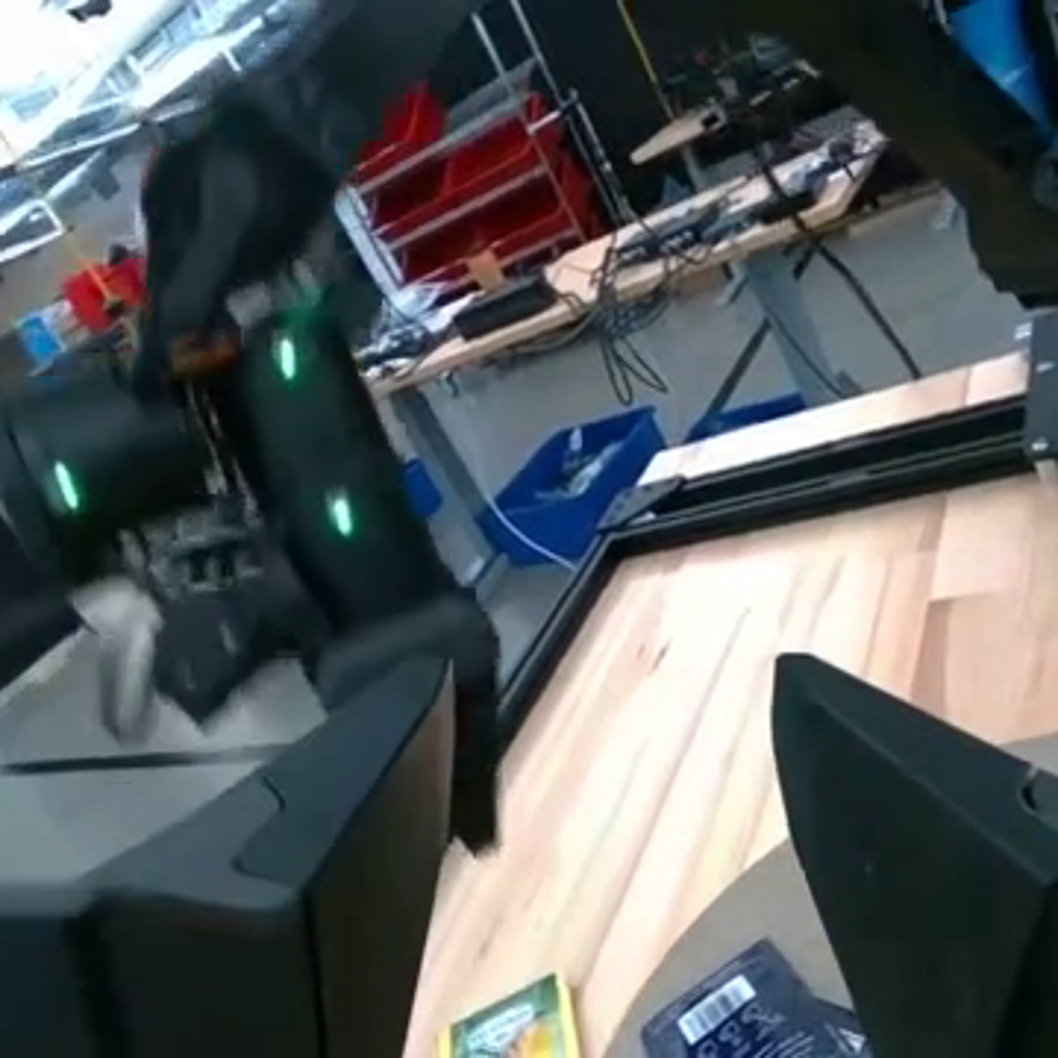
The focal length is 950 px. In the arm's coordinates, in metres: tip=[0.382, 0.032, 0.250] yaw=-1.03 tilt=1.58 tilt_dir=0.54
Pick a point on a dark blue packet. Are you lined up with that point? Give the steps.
Dark blue packet: at (747, 1015)
Where the gripper would land, going straight down: below the image
Offset right in the image ≈ -0.033 m
Offset up in the image ≈ 0.176 m
Image right, in the arm's axes = (cos(yaw), sin(yaw)) = (cos(-1.03), sin(-1.03)) = (0.515, -0.857)
Image up, in the arm's axes = (-sin(yaw), cos(yaw)) = (0.857, 0.515)
Move = offset right · image right + offset up · image up = -0.033 · (0.515, -0.857) + 0.176 · (0.857, 0.515) = (0.134, 0.119) m
Target = tip + move = (0.382, 0.032) + (0.134, 0.119) = (0.516, 0.151) m
Distance to move = √(0.134² + 0.119²) = 0.179 m
Lined up (within 0.02 m)? 0.179 ≥ 0.02, so no
